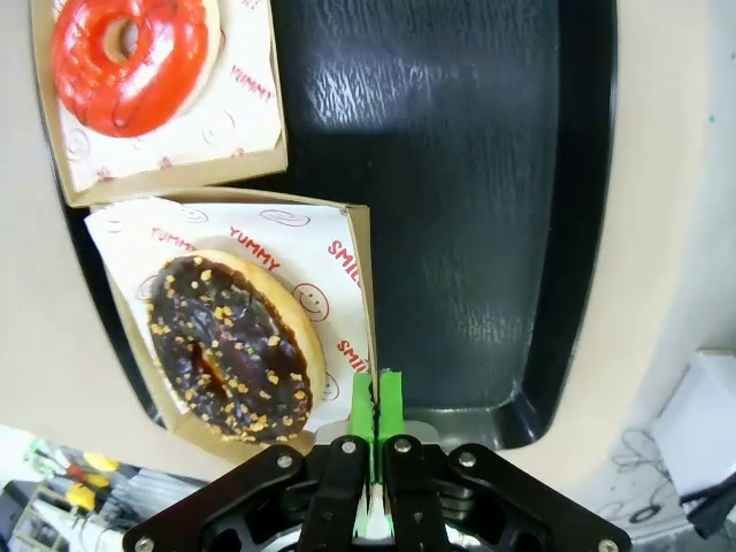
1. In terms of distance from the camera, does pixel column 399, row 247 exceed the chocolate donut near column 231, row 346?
yes
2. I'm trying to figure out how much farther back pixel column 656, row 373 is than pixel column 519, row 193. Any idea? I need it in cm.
That's about 115.0 centimetres.
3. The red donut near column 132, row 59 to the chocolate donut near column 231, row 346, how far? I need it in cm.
It's about 12.8 centimetres.
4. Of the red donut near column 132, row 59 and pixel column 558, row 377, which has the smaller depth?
The red donut near column 132, row 59 sits closer.
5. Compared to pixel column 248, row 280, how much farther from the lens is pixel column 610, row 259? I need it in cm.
About 8.4 centimetres further away.
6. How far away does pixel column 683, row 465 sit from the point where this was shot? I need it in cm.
Depth: 124.0 centimetres.
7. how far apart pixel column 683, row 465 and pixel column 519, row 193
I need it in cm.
About 175.5 centimetres.
